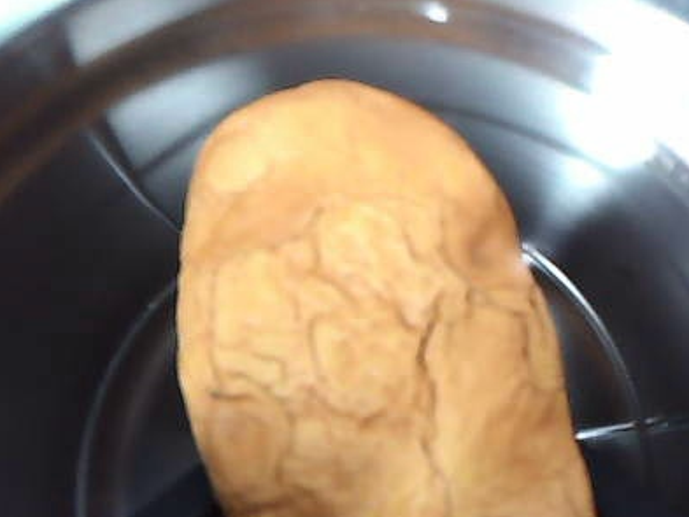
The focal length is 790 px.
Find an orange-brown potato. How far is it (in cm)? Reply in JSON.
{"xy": [369, 398], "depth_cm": 9.6}
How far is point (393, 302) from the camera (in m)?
0.100
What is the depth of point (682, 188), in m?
0.125
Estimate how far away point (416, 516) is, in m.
0.094
